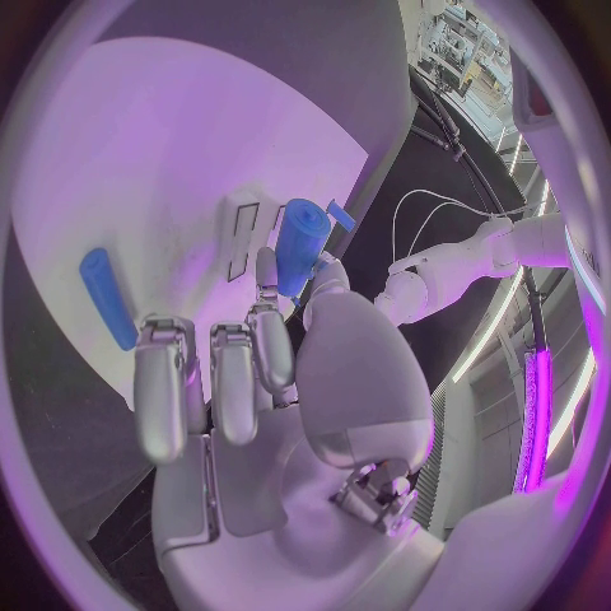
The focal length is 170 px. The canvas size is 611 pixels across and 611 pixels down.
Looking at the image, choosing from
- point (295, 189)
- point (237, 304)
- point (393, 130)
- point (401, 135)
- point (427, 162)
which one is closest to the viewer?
point (295, 189)

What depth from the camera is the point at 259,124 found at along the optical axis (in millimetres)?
77

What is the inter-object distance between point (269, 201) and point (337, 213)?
0.117 meters

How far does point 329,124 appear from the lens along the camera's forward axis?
119 millimetres

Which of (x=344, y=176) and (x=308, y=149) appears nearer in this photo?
(x=308, y=149)

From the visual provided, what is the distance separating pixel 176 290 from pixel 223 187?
64 millimetres

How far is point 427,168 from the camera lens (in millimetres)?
454

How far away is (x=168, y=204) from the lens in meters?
0.066

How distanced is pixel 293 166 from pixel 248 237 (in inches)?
2.40

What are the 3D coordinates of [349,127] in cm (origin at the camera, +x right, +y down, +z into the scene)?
(5.4, -15.4, 14.5)

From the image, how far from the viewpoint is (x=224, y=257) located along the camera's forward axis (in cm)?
11.9

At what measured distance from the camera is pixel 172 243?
0.081 metres

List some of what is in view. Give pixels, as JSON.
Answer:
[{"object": "short blue plastic cylinder", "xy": [302, 246]}, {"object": "loose blue peg", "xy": [106, 297]}]

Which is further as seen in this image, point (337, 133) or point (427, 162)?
point (427, 162)

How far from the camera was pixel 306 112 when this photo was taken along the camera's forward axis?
0.094 metres

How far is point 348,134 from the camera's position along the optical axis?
0.151 m

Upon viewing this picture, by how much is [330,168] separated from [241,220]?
12.7 cm

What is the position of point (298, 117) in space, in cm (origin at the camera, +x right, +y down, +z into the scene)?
(-0.1, -10.4, 9.3)
